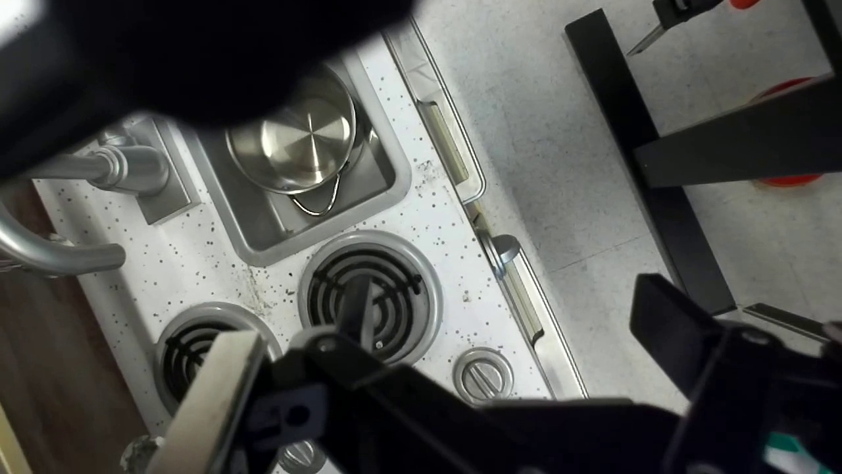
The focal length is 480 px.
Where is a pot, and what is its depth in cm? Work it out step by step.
Position in the image: (308, 141)
Edges: (257, 185), (356, 116)
Size in the image = sqrt((356 - 257)^2 + (185 - 116)^2) = 121 px
Physical size: about 11.8 cm
Depth = focal length * physical size / size in the image = 480 * 11.8 / 121 = 46.8 cm
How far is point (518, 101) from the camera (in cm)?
98.7
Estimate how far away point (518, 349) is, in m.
0.42
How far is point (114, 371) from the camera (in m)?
0.49
